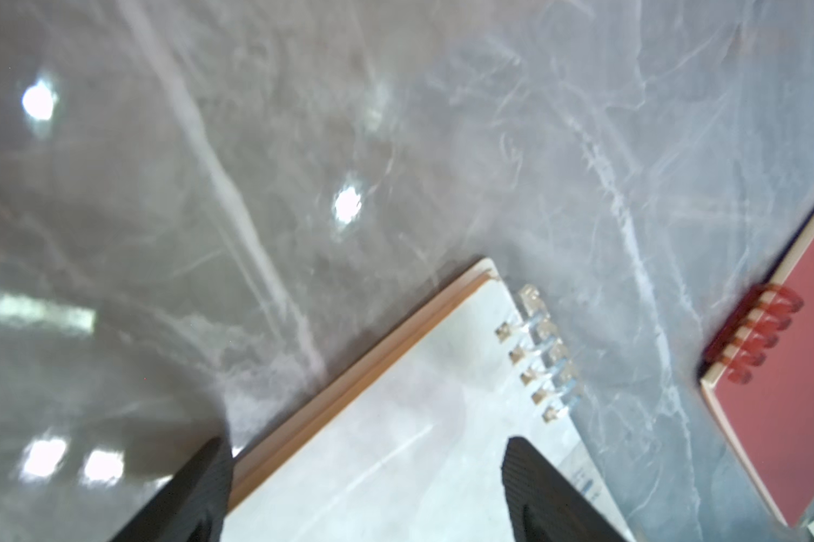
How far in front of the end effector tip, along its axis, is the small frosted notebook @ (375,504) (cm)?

0.6cm

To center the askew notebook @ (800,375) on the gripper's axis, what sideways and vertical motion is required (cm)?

right: 23.6cm, then down: 5.8cm

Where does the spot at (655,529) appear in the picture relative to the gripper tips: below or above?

below

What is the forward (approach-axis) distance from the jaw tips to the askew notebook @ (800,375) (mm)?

86mm

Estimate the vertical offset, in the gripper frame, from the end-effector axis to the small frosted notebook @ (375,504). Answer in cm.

down: 3.0cm

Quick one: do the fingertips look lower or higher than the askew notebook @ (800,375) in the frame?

lower

